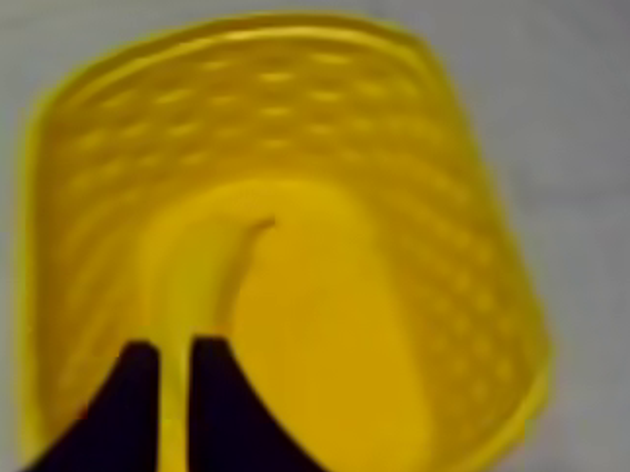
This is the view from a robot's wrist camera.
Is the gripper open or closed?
The gripper is slightly open, with a narrow gap between its two fingers.

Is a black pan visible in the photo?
No, there is none.

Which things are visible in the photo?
A yellow basket, a banana, dark gripper fingers and a grey surface.

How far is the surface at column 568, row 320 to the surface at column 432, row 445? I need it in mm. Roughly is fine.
97

